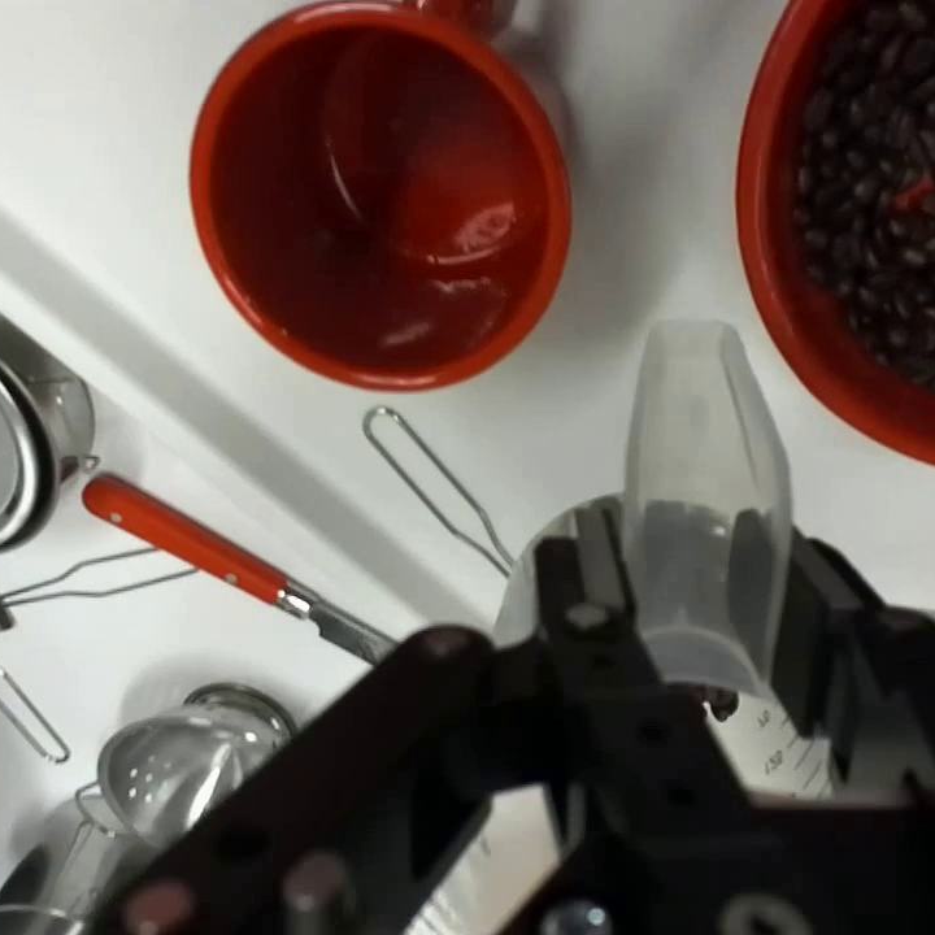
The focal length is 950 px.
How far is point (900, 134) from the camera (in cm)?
25.5
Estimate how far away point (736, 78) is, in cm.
27.4
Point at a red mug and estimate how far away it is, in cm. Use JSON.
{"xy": [377, 164], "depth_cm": 28.4}
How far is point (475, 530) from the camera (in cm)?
36.7
